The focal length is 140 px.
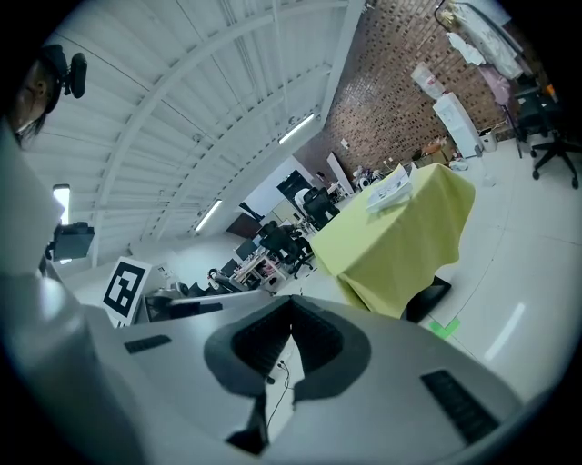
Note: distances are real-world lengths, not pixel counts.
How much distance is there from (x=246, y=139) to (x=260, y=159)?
1.00 m

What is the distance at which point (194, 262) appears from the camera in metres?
3.31

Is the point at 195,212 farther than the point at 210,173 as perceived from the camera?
Yes

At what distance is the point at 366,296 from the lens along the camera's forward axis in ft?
1.32

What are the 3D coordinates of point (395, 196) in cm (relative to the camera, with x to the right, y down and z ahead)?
(37.0, -12.1, 41.3)

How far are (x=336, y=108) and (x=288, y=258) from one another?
396.9 centimetres

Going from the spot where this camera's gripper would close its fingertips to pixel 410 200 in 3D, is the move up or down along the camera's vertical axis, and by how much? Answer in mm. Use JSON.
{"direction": "up", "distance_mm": 155}

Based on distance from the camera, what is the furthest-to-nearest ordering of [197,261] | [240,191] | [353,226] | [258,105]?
[240,191], [197,261], [258,105], [353,226]

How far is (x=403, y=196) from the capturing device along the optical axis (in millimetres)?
393

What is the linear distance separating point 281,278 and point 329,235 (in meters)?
2.75

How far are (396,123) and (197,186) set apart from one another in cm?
441.3

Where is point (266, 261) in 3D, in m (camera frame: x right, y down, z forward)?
(-0.518, 0.662, 2.902)

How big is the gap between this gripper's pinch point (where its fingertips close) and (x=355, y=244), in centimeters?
42.7

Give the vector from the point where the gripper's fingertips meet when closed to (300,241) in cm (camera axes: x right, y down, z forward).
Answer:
(19.9, 15.8, 261.2)

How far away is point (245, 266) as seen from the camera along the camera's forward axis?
3205 mm

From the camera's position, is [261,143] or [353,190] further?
[353,190]

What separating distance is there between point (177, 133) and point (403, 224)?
263.2 centimetres

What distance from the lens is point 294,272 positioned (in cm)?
272.7

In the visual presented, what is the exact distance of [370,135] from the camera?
267.3 centimetres

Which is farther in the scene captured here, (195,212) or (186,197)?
(195,212)

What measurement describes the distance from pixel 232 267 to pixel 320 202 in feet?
9.84

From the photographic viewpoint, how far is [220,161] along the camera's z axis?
107.21 inches

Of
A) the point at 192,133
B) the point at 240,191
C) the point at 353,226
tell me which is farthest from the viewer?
the point at 240,191

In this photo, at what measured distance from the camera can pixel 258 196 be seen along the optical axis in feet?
23.30

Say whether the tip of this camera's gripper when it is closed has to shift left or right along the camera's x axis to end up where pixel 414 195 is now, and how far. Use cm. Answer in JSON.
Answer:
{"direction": "right", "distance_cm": 42.8}

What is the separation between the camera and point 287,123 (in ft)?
10.62

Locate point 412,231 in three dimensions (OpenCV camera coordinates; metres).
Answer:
(0.418, 0.002, 0.383)
